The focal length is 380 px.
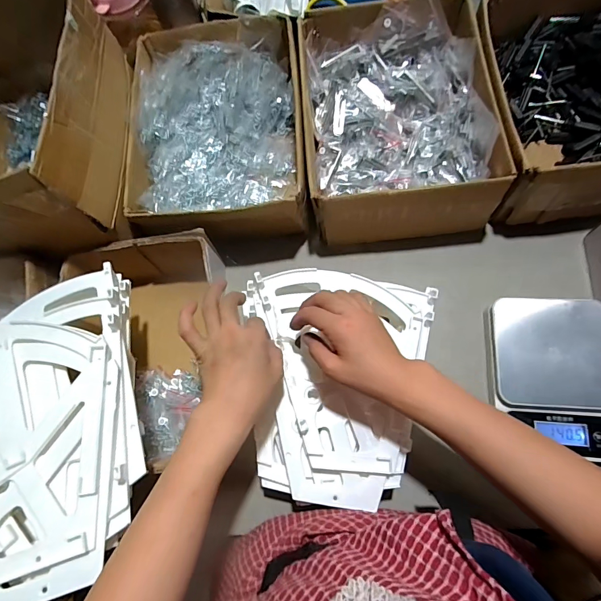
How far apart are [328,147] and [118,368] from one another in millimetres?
448

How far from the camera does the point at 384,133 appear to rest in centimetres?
60.1

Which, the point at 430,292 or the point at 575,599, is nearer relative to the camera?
the point at 575,599

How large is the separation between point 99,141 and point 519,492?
594 mm

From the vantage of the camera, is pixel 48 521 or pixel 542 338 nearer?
pixel 48 521

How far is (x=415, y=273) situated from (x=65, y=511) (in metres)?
0.515

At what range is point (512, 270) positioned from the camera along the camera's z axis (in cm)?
55.1

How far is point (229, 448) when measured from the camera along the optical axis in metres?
0.344

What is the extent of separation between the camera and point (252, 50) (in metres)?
0.617

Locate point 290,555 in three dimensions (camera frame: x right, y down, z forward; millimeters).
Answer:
(-10, 262, 386)

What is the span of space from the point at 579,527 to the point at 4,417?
530mm

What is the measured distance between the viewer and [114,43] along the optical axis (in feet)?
1.815

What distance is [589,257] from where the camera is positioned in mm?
540

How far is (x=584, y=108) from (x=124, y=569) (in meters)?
0.808

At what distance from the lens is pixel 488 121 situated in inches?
20.26

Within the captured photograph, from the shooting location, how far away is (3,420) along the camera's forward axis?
378 millimetres

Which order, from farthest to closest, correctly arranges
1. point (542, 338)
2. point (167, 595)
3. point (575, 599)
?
point (542, 338) → point (575, 599) → point (167, 595)

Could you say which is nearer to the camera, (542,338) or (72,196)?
(72,196)

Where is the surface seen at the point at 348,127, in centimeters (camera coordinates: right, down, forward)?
(7.6, -27.2, 61.1)

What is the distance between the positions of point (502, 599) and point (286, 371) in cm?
29.2

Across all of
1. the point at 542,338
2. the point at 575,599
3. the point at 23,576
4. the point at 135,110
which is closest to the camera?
the point at 23,576

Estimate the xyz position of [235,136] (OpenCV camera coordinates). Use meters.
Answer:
(-0.106, -0.265, 0.629)

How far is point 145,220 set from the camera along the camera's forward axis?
0.513 meters
